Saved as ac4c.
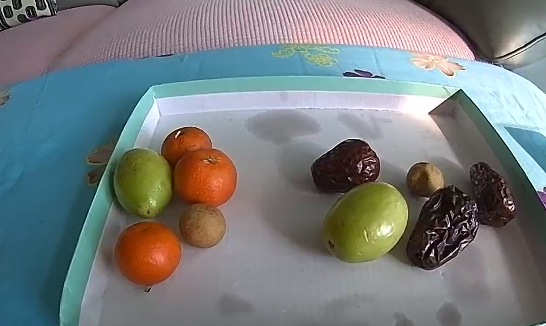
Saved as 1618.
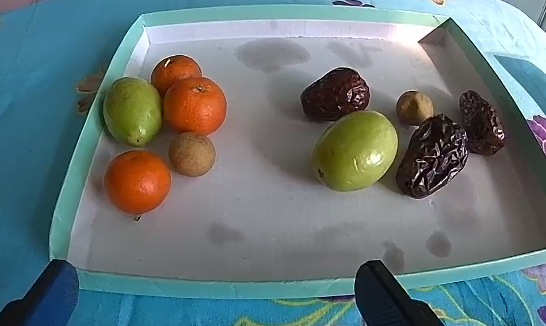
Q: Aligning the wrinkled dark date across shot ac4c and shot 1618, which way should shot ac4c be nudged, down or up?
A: Up
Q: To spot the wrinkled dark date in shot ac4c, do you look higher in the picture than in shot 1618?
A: No
